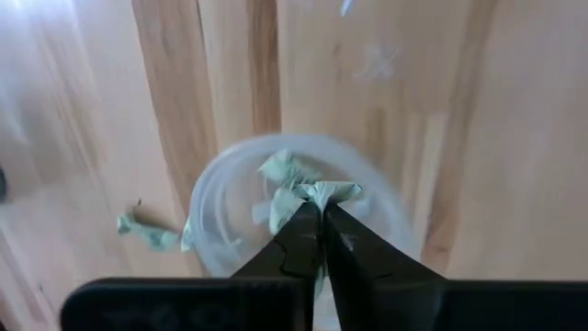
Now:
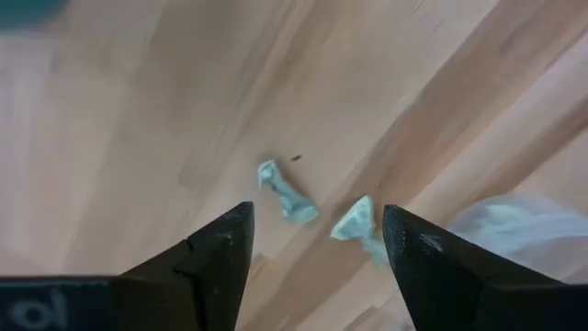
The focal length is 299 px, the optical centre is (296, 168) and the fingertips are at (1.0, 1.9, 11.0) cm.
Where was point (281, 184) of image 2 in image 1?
[132, 225]
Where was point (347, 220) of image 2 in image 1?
[185, 232]
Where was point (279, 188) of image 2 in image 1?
[133, 228]
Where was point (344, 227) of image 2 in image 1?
[183, 239]
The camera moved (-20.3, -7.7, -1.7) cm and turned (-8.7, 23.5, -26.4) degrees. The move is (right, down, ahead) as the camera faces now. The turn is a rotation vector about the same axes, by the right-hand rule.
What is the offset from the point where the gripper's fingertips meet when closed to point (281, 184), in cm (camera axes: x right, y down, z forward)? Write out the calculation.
Match in image 1: (132, 225)
Lens distortion: small
With the camera's turn undone = (132, 225) rotated by (8.7, -23.5, 26.4) degrees = (-88, 45)
Disparity in x = -88 - 281 = -369 px
Pixels from centre = -88 - 296 = -384 px
Depth = (focal length * move right - pixels from centre * move ahead) / disparity = (299 * (-20.3) - (-384) * (-1.7)) / (-369) = (-6069.7 - 652.8) / (-369) = -6722.5 / (-369) = 18.2 cm
Right of the camera = (x - centre x) * depth / focal length = (281 - 296) * 18.2 / 299 = -0.9 cm
Down from the camera = (y - centre y) * depth / focal length = (184 - 168) * 18.2 / 299 = 1.0 cm
From the fingertips = (right, down, depth) - fingertips = (-0.9, 1.0, 18.2) - (1.0, 1.9, 11.0) = (-1.9, -0.9, 7.2) cm
Between the fingers? no
